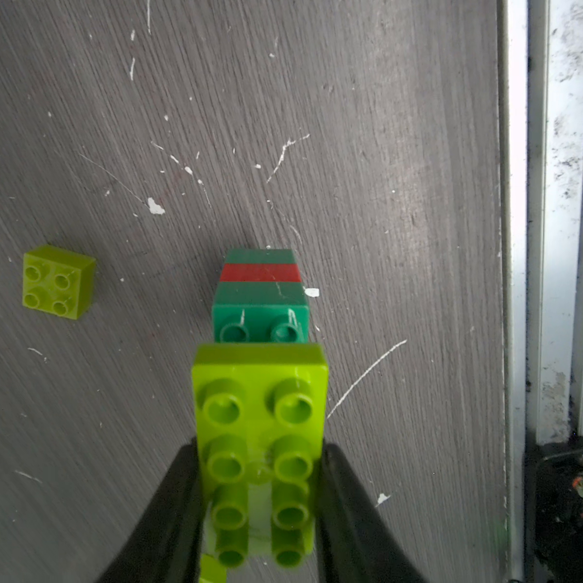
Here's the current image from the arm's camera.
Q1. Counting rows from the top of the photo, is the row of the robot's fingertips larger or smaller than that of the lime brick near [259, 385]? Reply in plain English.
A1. The row number is larger for the robot's fingertips.

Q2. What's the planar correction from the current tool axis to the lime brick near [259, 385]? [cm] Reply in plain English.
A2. The horizontal and vertical correction to target the lime brick near [259, 385] is 0.1cm right and 4.0cm up.

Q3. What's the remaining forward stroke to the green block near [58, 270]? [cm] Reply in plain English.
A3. The forward offset of the green block near [58, 270] from the gripper's fingertips along the tool axis is 10.4cm.

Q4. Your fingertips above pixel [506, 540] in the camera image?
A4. Yep.

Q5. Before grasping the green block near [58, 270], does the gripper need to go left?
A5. yep

